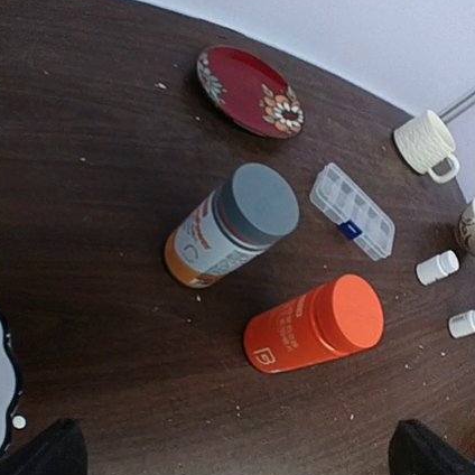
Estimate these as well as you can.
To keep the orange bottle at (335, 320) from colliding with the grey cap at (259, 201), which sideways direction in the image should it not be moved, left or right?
Left

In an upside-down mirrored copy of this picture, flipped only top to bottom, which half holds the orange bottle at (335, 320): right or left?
Right

